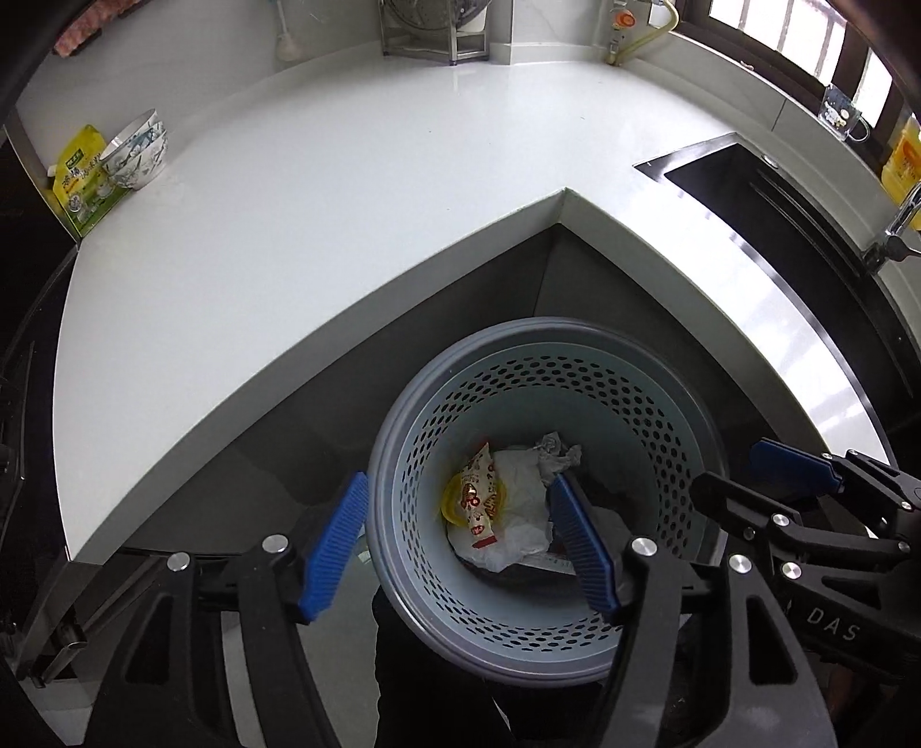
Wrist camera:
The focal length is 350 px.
closer: the red-and-white snack wrapper located at [478, 476] or the grey perforated trash basket located at [519, 380]: The grey perforated trash basket
the red-and-white snack wrapper located at [478, 476] overall length: 11.1 centimetres
true distance the grey perforated trash basket located at [519, 380] to the red-and-white snack wrapper located at [478, 476]: 13.4 centimetres
